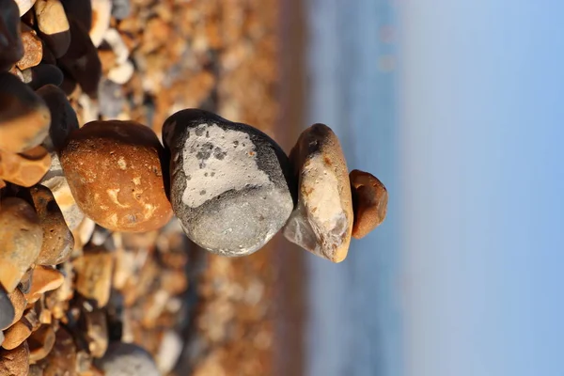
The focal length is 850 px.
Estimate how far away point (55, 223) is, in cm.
34.1
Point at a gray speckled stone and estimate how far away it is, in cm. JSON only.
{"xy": [227, 182], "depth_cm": 34.5}
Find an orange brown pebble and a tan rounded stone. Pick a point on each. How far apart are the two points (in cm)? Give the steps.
Orange brown pebble: at (117, 175), depth ≈ 34.4 cm
Tan rounded stone: at (321, 195), depth ≈ 34.0 cm
Difference across the image ≈ 8.2 cm
Depth difference = 34.4 − 34.0 = 0.4 cm
Total distance = √(difference across the image² + depth difference²) = √(8.2² + 0.4²) = 8.2 cm
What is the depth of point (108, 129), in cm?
35.0
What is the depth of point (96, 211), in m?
0.352
